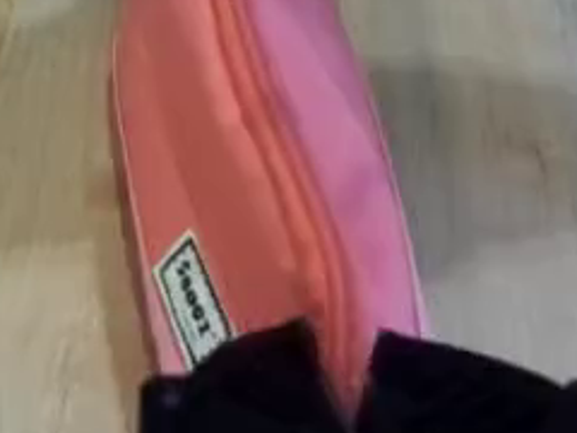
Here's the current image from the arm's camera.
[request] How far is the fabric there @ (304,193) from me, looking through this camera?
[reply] 8.2 in
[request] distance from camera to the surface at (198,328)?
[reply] 8.9 in
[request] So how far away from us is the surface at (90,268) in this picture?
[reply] 11.3 in
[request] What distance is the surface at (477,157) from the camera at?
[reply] 13.7 in
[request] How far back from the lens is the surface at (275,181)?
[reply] 8.2 in
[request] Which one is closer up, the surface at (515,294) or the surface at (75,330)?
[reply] the surface at (75,330)
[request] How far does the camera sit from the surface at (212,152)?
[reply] 8.7 in
